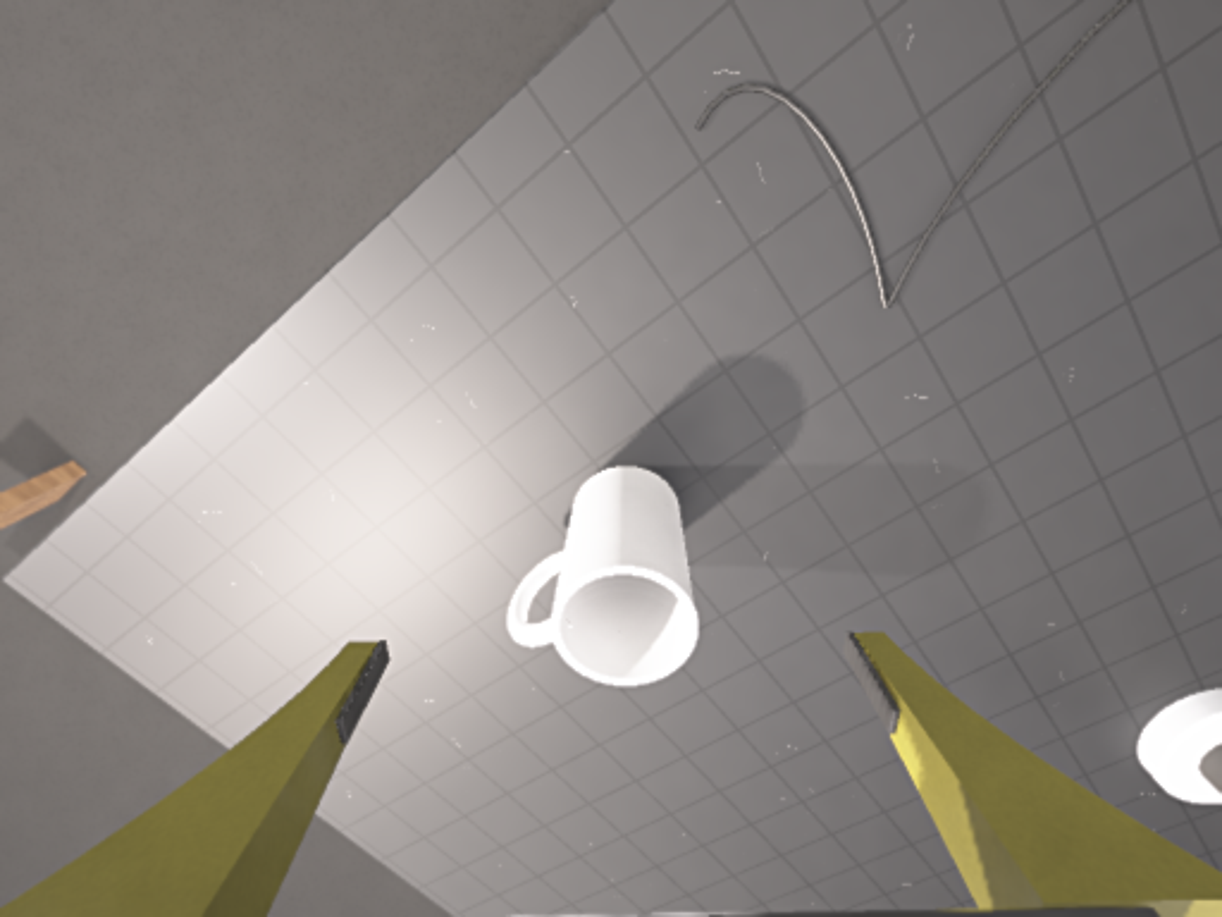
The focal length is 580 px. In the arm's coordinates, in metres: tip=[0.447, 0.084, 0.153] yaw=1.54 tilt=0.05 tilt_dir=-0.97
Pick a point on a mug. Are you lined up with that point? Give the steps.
Mug: at (616, 607)
Where the gripper would land: (627, 360)
Offset right in the image ≈ -0.006 m
Offset up in the image ≈ -0.127 m
Image right, in the arm's axes = (cos(yaw), sin(yaw)) = (cos(1.54), sin(1.54)) = (0.031, 1.000)
Image up, in the arm's axes = (-sin(yaw), cos(yaw)) = (-1.000, 0.031)
Move = offset right × image right + offset up × image up = -0.006 × (0.031, 1.000) + (-0.127) × (-1.000, 0.031) = (0.127, -0.010) m
New position = tip + move = (0.447, 0.084) + (0.127, -0.010) = (0.574, 0.074) m
Length of the move = √(0.127² + (-0.010)²) = 0.127 m
Lined up (within 0.02 m)? 0.127 ≥ 0.02, so no
